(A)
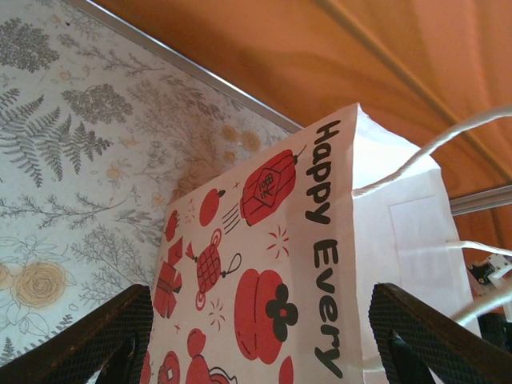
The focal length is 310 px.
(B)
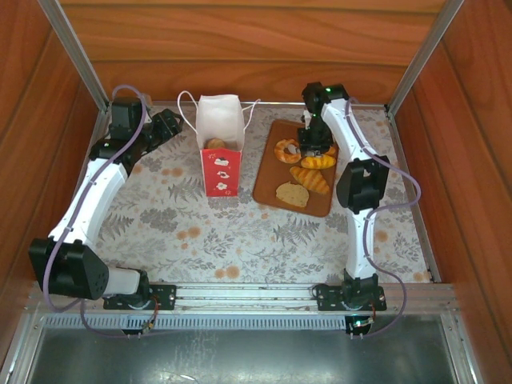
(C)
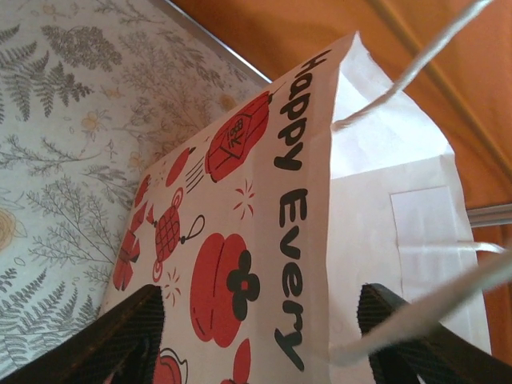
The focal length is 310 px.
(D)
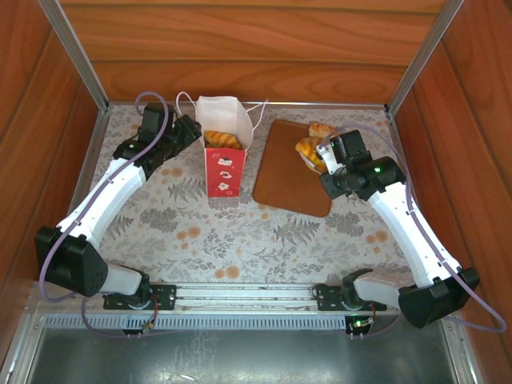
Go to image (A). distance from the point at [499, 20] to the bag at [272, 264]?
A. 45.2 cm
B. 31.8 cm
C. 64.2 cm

A

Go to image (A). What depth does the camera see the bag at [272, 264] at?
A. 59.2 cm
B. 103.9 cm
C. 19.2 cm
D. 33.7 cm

C

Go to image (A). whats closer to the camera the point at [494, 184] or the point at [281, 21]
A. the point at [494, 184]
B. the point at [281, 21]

B

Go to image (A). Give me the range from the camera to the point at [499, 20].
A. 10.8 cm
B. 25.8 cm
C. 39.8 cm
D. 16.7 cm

C

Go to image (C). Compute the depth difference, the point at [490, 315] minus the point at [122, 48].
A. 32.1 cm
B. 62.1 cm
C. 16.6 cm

A

